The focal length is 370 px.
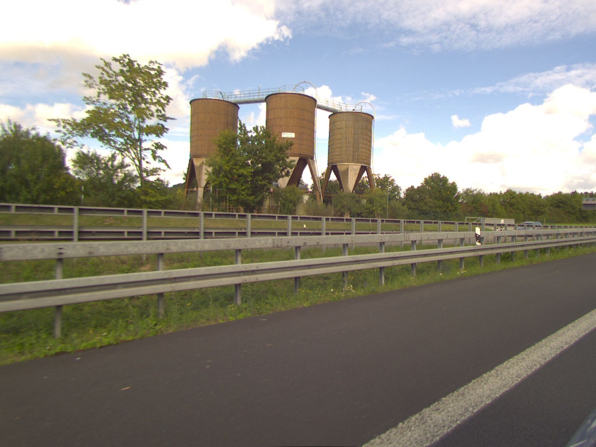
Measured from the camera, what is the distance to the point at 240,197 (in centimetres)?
2813

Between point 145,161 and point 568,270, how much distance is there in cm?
2430

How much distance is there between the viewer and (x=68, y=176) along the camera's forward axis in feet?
71.7

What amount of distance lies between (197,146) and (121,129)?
2545 cm

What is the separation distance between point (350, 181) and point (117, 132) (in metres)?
31.5

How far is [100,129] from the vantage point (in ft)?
89.6

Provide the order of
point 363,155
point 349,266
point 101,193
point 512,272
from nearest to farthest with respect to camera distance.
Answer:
point 349,266 → point 512,272 → point 101,193 → point 363,155

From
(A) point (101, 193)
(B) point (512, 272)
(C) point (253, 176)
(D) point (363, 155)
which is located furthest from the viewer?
(D) point (363, 155)

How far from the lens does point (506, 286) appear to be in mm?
8227

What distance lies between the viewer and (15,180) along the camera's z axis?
2087 cm

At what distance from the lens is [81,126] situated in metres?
24.5

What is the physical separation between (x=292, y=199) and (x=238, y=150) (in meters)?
6.17

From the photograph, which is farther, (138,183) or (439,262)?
(138,183)

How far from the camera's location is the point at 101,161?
2326 centimetres

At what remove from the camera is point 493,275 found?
989 centimetres

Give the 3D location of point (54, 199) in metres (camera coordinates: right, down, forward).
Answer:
(-13.68, -1.33, 21.57)

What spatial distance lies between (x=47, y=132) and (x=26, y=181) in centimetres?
294

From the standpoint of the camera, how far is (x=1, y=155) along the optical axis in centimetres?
2021

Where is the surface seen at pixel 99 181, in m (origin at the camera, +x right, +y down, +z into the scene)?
(-11.68, -2.39, 22.44)

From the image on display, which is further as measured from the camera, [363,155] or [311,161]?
[363,155]

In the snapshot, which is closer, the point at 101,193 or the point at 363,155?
the point at 101,193

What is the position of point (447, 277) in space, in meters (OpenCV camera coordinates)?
(3.96, 1.37, 9.60)

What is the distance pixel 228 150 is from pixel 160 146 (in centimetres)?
482
